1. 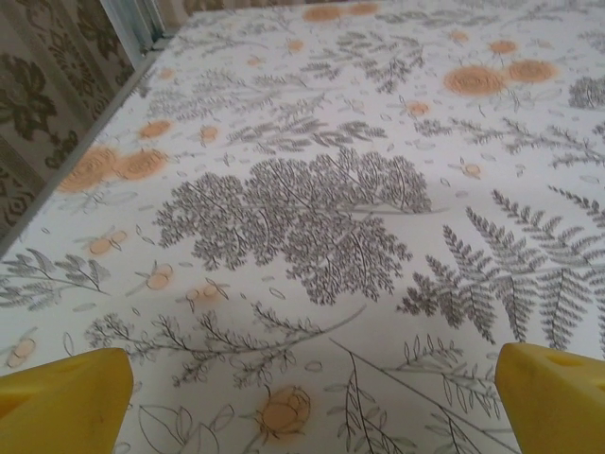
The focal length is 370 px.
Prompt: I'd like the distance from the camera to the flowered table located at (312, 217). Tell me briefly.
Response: I'd say 20.2 cm.

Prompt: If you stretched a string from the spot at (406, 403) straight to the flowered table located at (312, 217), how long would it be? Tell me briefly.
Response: Around 10.2 cm.

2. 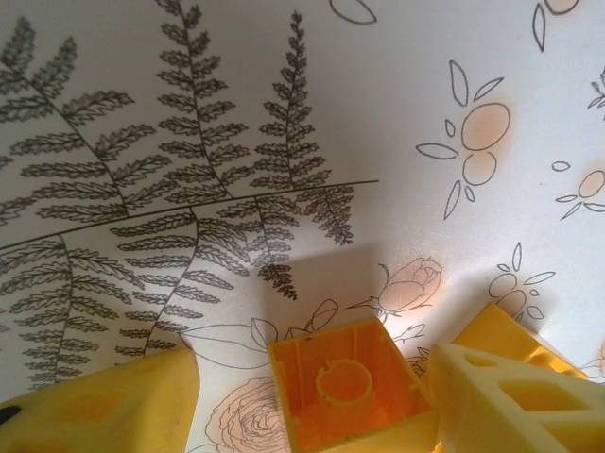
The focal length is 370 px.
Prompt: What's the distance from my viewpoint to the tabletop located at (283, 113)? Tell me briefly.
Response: It's 7.2 cm away.

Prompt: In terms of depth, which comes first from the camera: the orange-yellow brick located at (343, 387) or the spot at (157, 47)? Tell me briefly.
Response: The spot at (157, 47) is closer to the camera.

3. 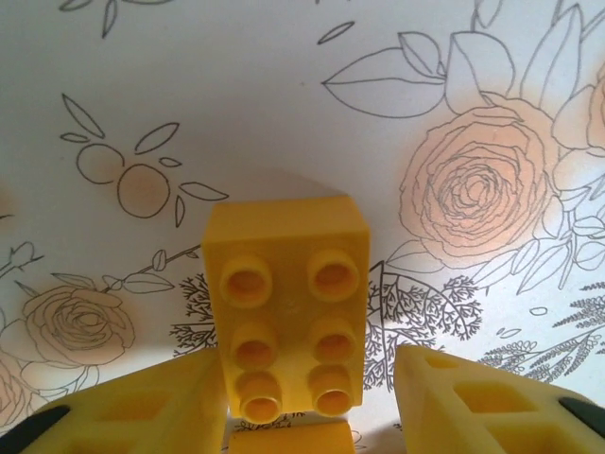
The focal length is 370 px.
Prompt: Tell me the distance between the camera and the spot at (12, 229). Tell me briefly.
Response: Close to 8.2 cm.

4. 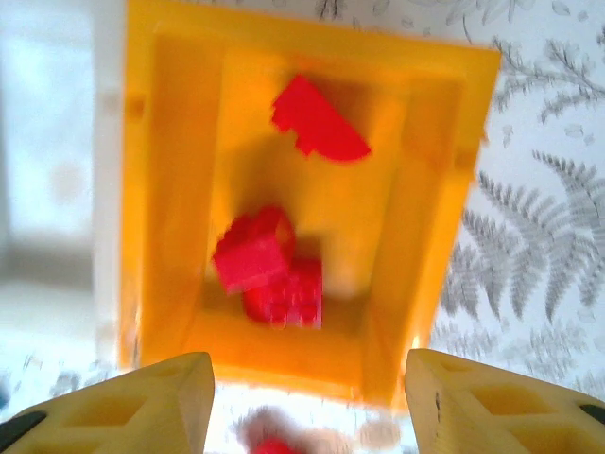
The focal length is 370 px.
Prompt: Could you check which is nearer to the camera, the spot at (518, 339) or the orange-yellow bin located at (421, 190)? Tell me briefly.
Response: The closer one is the orange-yellow bin located at (421, 190).

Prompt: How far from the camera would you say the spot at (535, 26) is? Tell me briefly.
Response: 17.8 cm from the camera.

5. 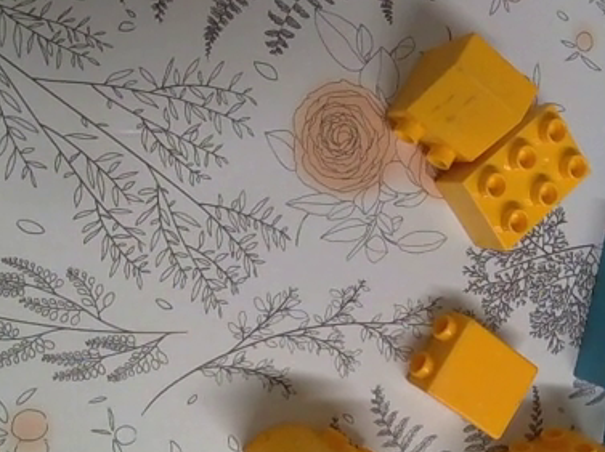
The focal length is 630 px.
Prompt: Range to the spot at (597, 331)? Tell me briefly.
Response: It's about 25.6 cm away.

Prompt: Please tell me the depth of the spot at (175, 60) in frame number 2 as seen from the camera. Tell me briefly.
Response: I'd say 6.3 cm.

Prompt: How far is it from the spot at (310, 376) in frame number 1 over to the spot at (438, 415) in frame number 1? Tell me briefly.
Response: I get 5.0 cm.

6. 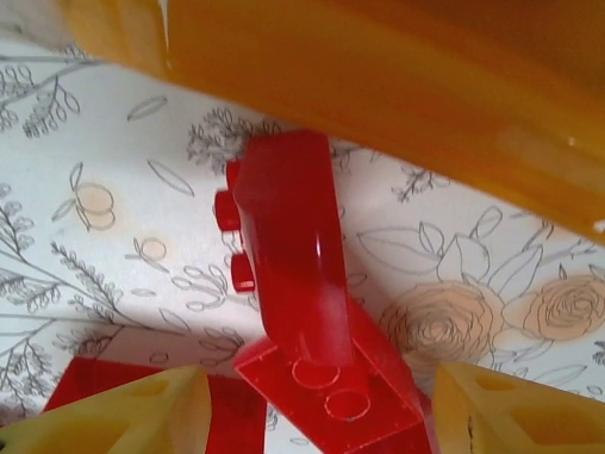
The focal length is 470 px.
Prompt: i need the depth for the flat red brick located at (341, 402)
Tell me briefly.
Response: About 13.0 cm from the camera.

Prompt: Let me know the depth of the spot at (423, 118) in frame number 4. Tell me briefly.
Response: I'd estimate 16.0 cm.

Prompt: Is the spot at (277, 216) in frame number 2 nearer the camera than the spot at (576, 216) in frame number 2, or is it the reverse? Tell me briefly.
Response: The spot at (277, 216) in frame number 2 is in front.

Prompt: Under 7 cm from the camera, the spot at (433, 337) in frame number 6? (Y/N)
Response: N

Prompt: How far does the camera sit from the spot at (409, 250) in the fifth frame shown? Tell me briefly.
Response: 23.2 cm or so.

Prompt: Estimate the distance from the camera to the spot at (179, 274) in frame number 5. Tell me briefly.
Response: It's about 20.4 cm away.

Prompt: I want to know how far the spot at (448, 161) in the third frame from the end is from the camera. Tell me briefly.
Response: Somewhere near 12.4 cm.

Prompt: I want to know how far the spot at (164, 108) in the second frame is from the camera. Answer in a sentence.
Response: The camera is 6.6 cm from the spot at (164, 108) in the second frame.

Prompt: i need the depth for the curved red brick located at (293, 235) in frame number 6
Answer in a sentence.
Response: The curved red brick located at (293, 235) in frame number 6 sits about 8.6 cm away.

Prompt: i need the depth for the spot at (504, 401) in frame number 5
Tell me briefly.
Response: Its depth is about 23.2 cm.

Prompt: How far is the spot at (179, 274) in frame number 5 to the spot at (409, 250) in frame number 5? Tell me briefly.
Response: Somewhere around 8.5 cm.

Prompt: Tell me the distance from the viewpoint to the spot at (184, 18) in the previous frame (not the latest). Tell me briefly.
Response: 20.0 cm or so.

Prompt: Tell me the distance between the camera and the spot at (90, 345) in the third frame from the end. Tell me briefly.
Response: 24.4 cm, roughly.

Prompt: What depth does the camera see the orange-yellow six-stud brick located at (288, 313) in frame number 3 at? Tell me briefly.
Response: 7.6 cm.

